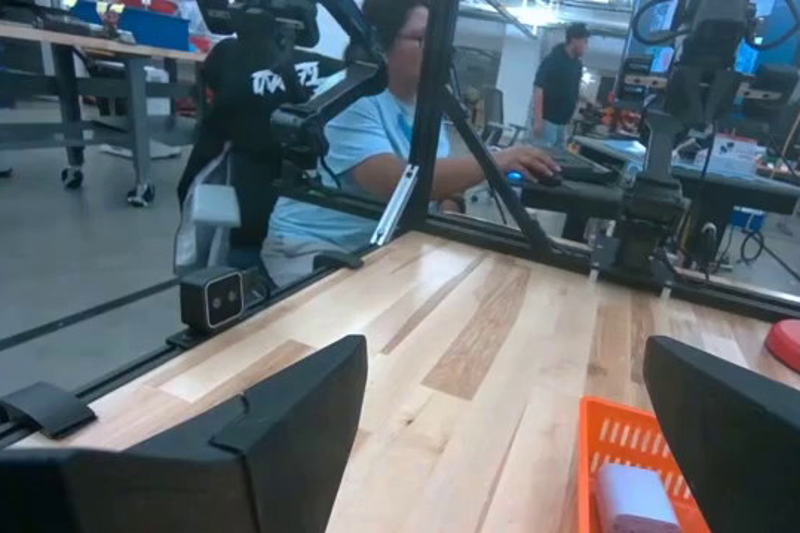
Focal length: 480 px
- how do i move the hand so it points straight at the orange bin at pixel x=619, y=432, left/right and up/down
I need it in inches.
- Right 3.7 inches, down 6.2 inches.
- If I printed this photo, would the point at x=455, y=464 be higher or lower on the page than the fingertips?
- Lower.
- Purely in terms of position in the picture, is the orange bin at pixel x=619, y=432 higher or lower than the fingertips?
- Lower.
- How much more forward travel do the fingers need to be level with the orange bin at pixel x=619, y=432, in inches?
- Approximately 6.5 inches.
